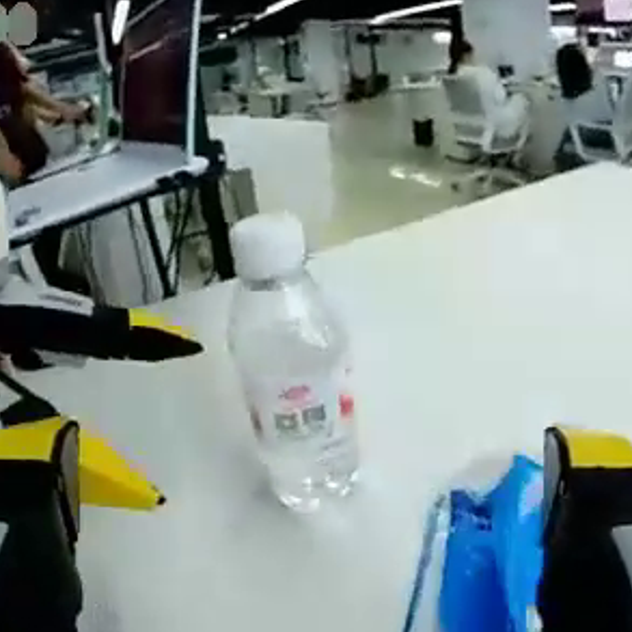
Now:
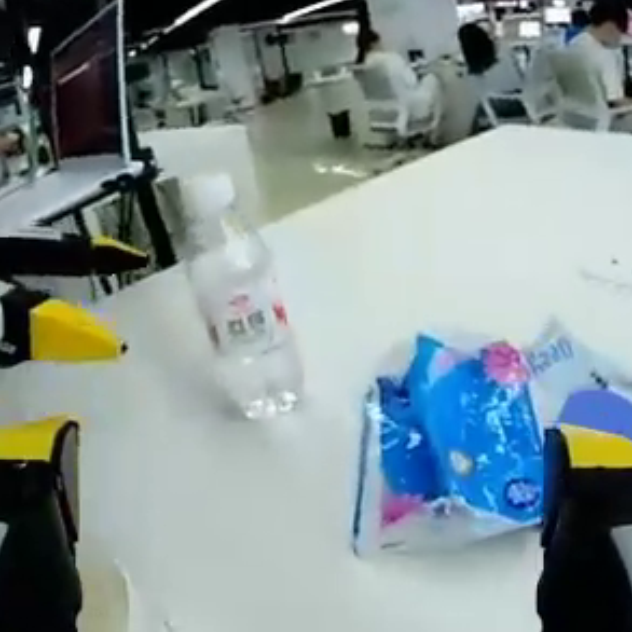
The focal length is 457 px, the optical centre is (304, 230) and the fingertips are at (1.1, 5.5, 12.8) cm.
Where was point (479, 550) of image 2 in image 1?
out of view
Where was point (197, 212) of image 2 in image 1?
[255, 271]
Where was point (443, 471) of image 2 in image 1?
[512, 629]
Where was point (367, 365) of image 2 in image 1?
[443, 474]
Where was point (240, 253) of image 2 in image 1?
[303, 331]
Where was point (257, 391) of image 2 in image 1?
[304, 486]
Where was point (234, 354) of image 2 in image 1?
[281, 450]
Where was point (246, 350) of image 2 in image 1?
[297, 447]
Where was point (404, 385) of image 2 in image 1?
[486, 503]
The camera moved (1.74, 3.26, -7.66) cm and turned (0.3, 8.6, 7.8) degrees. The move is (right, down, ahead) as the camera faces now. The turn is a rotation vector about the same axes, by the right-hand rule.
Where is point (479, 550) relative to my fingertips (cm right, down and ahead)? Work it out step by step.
Same point in image 1: out of view, so can't triangulate
Estimated depth ≈ 17.8 cm
Right of the camera ≈ 8.9 cm
Down from the camera ≈ 16.3 cm
Offset = (right, down, depth) - fingertips = (8.9, 16.3, 17.8) - (1.1, 5.5, 12.8) = (7.8, 10.8, 5.0) cm
Between the fingers? no
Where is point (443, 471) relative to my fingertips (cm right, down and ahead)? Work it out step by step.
Same point in image 1: (512, 629)
Lens distortion: too large to triangulate
Estimated depth ≈ 19.2 cm
Right of the camera ≈ 6.7 cm
Down from the camera ≈ 11.7 cm
Offset = (right, down, depth) - fingertips = (6.7, 11.7, 19.2) - (1.1, 5.5, 12.8) = (5.6, 6.2, 6.4) cm
Between the fingers? no
